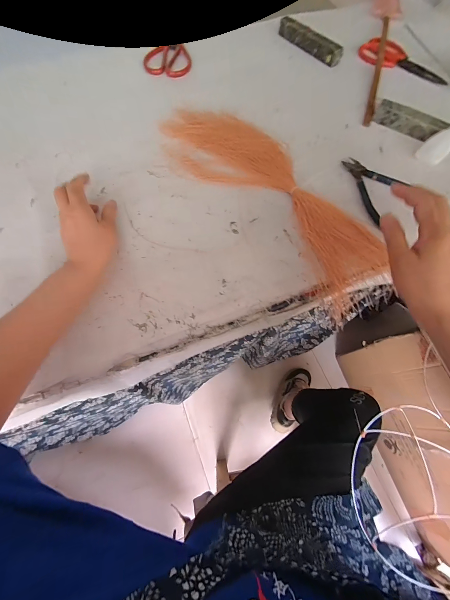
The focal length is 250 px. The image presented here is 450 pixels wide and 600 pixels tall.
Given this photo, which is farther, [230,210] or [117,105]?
[117,105]

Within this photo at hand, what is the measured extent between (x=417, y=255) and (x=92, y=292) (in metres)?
0.386

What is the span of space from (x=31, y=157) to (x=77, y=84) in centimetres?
21.7

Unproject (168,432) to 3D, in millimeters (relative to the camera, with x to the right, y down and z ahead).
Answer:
(-229, 533, 1024)

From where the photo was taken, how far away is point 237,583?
20.7 centimetres

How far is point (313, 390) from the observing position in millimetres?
727

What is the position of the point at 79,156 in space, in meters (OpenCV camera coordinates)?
(-0.271, -0.268, 0.473)

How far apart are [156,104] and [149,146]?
0.141 meters

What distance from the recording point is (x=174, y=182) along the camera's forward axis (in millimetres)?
441

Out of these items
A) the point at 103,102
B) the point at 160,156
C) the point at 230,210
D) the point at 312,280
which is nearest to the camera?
the point at 312,280

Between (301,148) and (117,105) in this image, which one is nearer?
(301,148)

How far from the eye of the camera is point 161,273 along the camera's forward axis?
372mm

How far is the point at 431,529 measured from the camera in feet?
2.803

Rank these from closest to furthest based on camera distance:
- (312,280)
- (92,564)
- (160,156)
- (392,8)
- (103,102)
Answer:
(92,564), (312,280), (160,156), (103,102), (392,8)

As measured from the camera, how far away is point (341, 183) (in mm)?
441

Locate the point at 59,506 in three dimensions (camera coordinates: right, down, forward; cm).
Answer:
(-13.3, 16.6, 20.4)

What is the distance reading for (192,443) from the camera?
3.279ft

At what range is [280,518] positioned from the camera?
40.4 centimetres

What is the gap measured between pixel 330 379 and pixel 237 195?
0.964m

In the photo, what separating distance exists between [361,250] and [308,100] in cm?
35.1

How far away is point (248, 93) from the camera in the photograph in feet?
1.751

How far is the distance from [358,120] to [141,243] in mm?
493

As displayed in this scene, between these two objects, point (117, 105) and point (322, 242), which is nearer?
point (322, 242)
